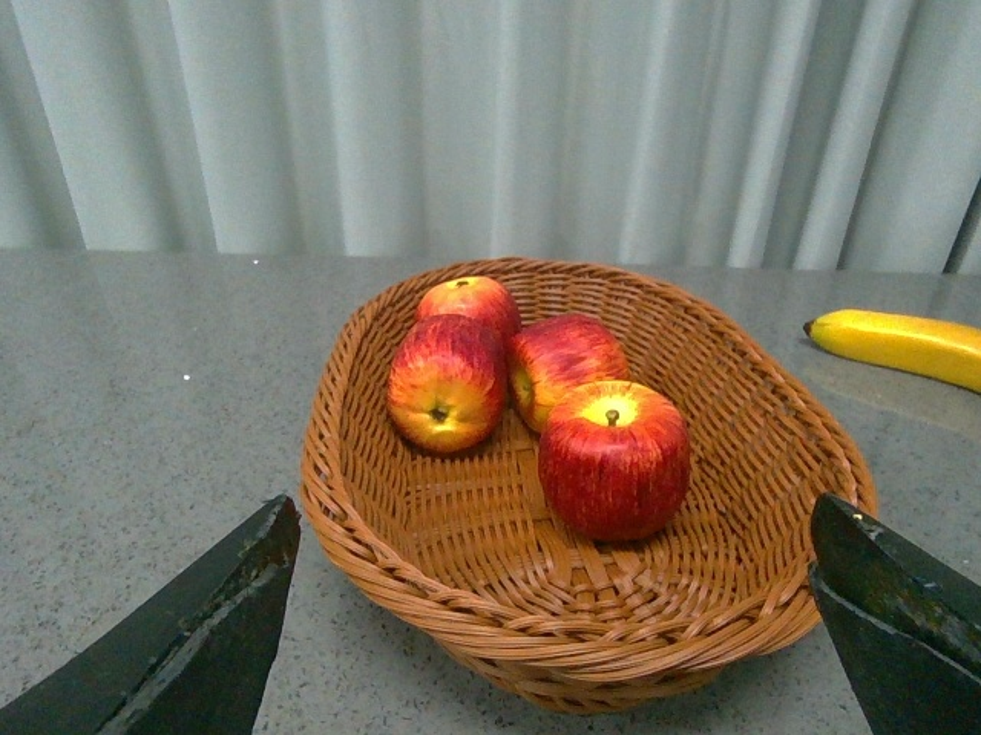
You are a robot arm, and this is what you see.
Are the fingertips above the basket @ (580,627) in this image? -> Yes
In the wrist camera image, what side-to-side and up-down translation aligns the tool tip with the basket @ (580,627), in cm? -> Right by 1.8 cm, then down by 8.4 cm
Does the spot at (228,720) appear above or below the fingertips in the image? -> Below
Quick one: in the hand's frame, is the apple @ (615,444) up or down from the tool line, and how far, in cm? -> Down by 7.8 cm
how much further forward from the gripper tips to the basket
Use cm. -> 4.1 cm
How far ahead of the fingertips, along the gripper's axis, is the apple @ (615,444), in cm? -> 12.2 cm
